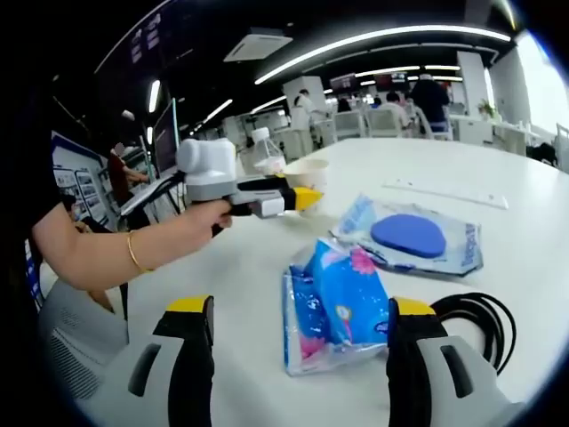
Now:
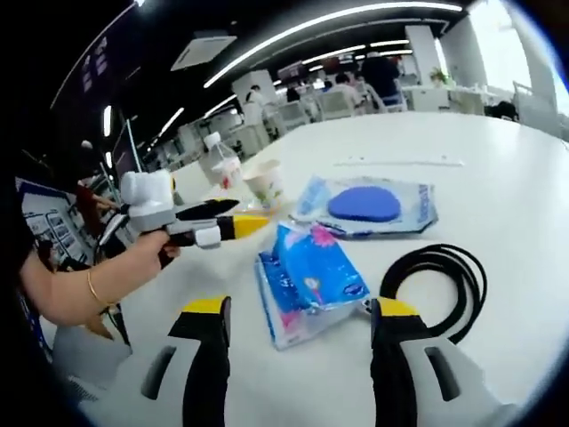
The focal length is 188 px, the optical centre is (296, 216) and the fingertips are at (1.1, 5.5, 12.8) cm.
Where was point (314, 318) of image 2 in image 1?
[340, 355]
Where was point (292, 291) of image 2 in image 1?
[319, 315]
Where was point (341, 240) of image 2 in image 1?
[381, 270]
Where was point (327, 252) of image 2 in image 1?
[365, 280]
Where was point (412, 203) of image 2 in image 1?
[458, 243]
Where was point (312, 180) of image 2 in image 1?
[359, 198]
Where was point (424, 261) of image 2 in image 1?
[461, 308]
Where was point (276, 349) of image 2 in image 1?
[287, 374]
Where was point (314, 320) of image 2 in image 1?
[339, 356]
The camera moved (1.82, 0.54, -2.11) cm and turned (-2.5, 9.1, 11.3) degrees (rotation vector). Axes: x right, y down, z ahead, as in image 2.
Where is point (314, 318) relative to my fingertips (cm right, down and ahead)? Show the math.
Same point in image 1: (340, 355)
Lens distortion: too large to triangulate
Estimated depth: about 14.0 cm
Right of the camera: about 1.5 cm
Down from the camera: about 8.6 cm
From the fingertips = (right, down, depth) - fingertips = (1.5, 8.6, 14.0) - (1.1, 5.5, 12.8) = (0.4, 3.1, 1.2) cm
Between the fingers? no
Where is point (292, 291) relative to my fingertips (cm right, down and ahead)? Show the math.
Same point in image 1: (319, 315)
Lens distortion: too large to triangulate
Estimated depth: about 19.1 cm
Right of the camera: about -0.5 cm
Down from the camera: about 8.1 cm
From the fingertips = (right, down, depth) - fingertips = (-0.5, 8.1, 19.1) - (1.1, 5.5, 12.8) = (-1.6, 2.6, 6.3) cm
Between the fingers? no
